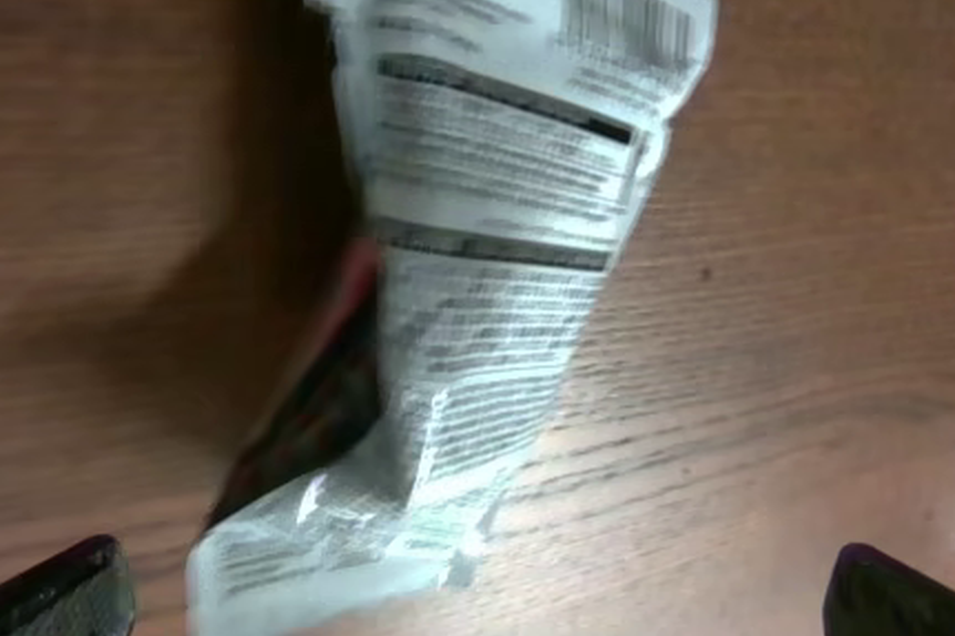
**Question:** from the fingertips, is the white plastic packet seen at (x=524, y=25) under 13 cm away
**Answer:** Yes.

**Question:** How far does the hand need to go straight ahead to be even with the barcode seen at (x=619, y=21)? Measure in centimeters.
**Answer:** 5 cm.

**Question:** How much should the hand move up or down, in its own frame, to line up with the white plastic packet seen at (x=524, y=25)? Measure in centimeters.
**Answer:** Up by 7 cm.

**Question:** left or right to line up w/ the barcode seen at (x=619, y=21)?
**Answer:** Right.

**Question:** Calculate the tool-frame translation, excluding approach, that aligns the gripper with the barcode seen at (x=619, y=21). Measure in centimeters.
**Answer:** Right by 2 cm / up by 7 cm.

